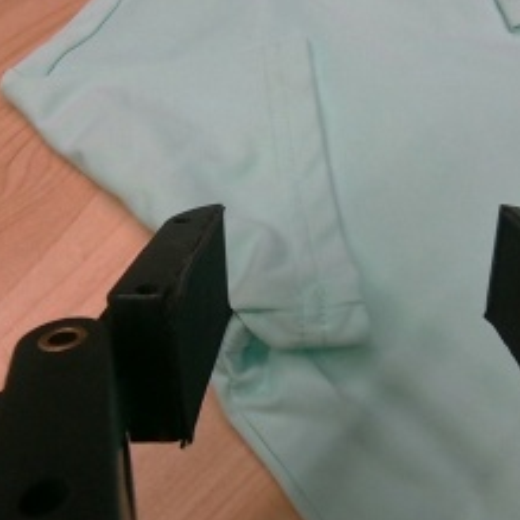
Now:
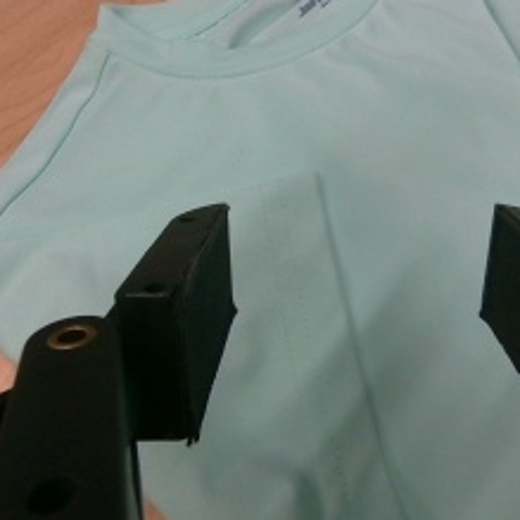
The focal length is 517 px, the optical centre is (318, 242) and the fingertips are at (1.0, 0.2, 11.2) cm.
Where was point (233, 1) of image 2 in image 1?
out of view
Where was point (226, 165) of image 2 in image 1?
[239, 35]
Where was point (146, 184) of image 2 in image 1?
[175, 44]
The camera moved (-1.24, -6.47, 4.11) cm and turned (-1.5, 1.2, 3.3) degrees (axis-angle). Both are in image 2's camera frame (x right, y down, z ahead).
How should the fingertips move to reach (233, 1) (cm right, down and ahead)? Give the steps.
Same point in image 1: out of view, so can't triangulate
Estimated depth ≈ 20.1 cm
Right of the camera = (x − centre x) × depth / focal length = (233 − 318) × 20.1 / 517 = -3.3 cm
Down from the camera = (y − centre y) × depth / focal length = (1 − 242) × 20.1 / 517 = -9.4 cm
From the fingertips = (right, down, depth) − fingertips = (-3.3, -9.4, 20.1) − (1.0, 0.2, 11.2) = (-4.3, -9.6, 8.9) cm
Between the fingers? no
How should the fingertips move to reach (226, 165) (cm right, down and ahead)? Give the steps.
Same point in image 1: (239, 35)
Lens distortion: small
With the camera's turn undone = (239, 35) rotated by (1.5, -1.2, -3.3) degrees = (215, 24)
Shift in y = 24 − 165 = -141 px
Pixels from centre = 24 − 242 = -218 px
Depth = (focal length × move down − pixels from centre × move ahead) / shift = (517 × (-6.47) − (-218) × 4.11) / (-141) = (-3344.99 − (-895.98)) / (-141) = -2449.01 / (-141) = 17.4 cm
Right of the camera = (x − centre x) × depth / focal length = (226 − 318) × 17.4 / 517 = -3.1 cm
Down from the camera = (y − centre y) × depth / focal length = (165 − 242) × 17.4 / 517 = -2.6 cm
From the fingertips = (right, down, depth) − fingertips = (-3.1, -2.6, 17.4) − (1.0, 0.2, 11.2) = (-4.1, -2.8, 6.2) cm
Between the fingers? no
